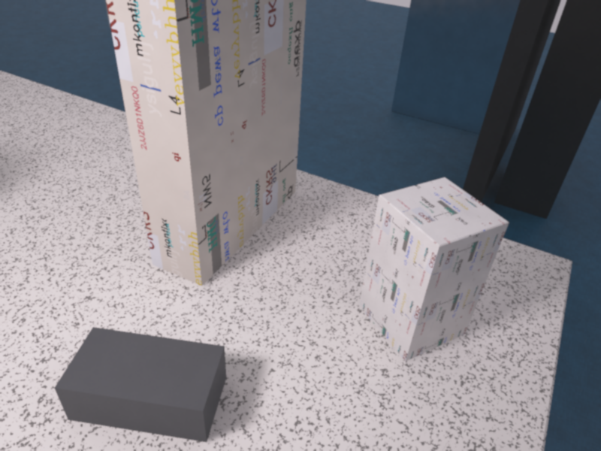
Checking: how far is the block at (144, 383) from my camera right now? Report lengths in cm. 33.0 cm
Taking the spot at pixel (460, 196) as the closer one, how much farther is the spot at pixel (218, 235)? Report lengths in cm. 8.0 cm
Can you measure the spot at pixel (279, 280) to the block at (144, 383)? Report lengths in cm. 17.9 cm
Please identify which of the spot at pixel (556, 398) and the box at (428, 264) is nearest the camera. the box at (428, 264)
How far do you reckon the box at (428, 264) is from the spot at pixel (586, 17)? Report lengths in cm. 140.5 cm
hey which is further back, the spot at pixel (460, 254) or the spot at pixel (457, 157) the spot at pixel (457, 157)
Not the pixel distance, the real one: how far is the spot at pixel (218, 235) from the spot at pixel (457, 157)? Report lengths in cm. 181.0 cm
